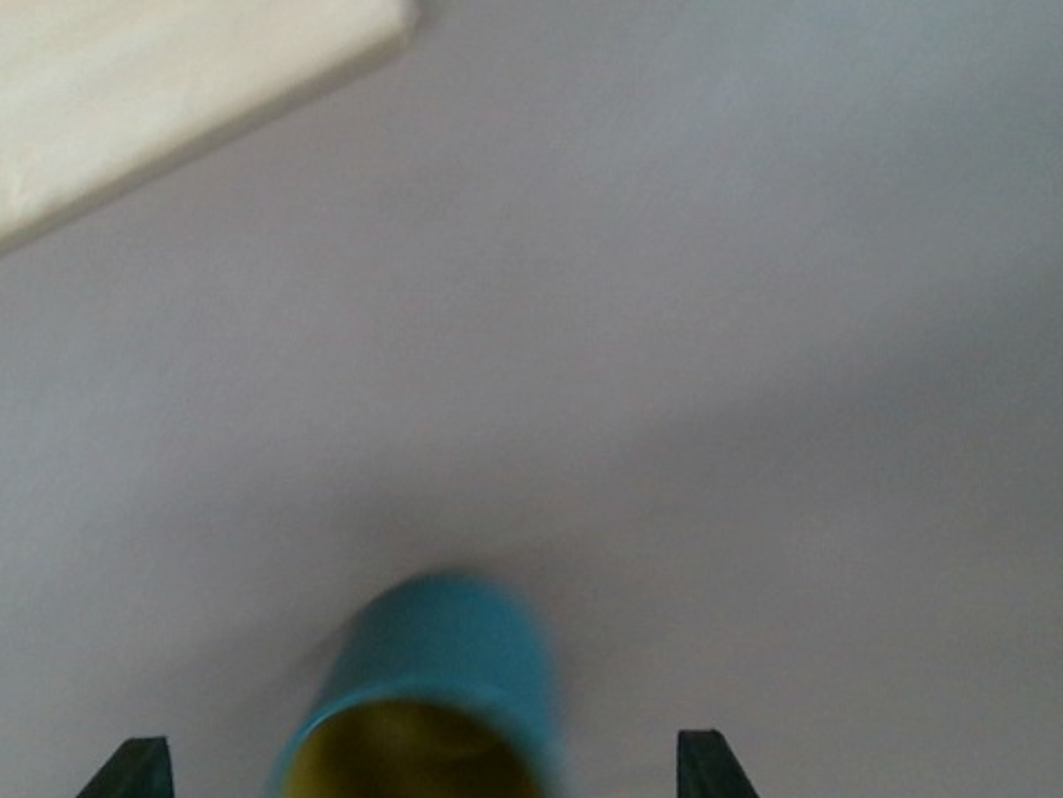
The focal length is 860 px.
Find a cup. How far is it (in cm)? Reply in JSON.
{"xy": [436, 748], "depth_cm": 31.5}
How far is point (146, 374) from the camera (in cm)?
30.7
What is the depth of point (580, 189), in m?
0.29
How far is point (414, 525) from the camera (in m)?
0.31
